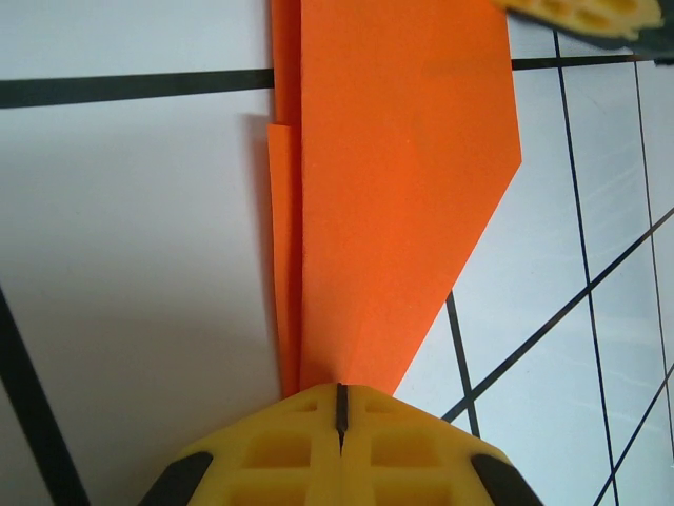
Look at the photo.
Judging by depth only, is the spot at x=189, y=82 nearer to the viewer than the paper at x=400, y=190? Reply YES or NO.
YES
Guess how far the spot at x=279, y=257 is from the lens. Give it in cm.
8.8
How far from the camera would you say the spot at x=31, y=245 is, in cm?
6.2
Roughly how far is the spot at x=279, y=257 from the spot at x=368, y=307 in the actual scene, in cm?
2.9
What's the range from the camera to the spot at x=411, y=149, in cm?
11.2
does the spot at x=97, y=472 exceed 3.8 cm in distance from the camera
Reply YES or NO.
YES
